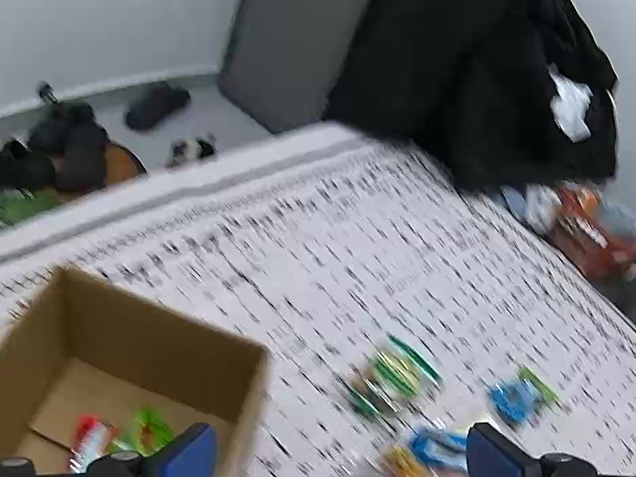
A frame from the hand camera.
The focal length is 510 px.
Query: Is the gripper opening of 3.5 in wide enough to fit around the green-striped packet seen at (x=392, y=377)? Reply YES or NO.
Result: YES
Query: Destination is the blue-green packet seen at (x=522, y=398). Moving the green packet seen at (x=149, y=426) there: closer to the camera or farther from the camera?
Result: farther
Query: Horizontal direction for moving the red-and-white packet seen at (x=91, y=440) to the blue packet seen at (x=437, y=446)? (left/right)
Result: right
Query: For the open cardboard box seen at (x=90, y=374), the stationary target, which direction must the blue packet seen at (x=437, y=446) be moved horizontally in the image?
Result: left
